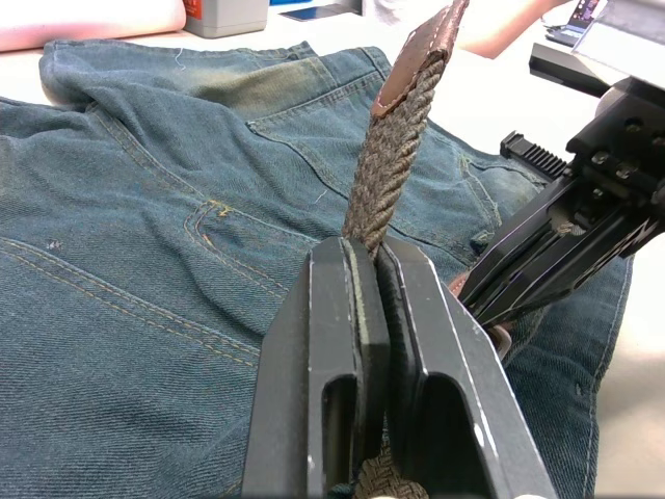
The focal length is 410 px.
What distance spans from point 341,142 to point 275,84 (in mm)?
90

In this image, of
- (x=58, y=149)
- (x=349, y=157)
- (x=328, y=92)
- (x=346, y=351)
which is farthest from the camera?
(x=328, y=92)

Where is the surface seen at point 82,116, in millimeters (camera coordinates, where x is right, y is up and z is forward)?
(-170, 88, 279)

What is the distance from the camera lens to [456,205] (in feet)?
1.002

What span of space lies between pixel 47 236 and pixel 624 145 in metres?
0.260

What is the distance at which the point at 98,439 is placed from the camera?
0.465 ft

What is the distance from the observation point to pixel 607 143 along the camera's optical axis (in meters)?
0.150

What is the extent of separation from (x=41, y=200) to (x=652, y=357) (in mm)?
361

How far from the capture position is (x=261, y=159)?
0.293m

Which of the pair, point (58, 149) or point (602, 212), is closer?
point (602, 212)

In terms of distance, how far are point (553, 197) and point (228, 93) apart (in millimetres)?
276

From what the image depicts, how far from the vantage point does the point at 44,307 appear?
17.6 centimetres

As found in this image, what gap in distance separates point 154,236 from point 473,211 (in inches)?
8.53

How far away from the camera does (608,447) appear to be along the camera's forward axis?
18.9 centimetres

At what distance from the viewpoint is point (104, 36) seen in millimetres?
419

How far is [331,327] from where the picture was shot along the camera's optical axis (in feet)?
0.200

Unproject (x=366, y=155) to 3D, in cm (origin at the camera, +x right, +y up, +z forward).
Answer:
(0.9, 2.4, 10.9)

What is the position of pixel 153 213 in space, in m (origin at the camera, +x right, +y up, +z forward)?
(-0.102, 0.019, 0.236)

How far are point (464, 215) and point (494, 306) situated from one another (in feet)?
0.466

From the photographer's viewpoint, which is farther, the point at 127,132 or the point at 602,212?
the point at 127,132

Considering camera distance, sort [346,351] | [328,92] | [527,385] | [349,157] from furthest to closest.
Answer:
[328,92], [349,157], [527,385], [346,351]

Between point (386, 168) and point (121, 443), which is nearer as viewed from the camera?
point (386, 168)

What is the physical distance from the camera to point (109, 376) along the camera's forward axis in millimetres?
158
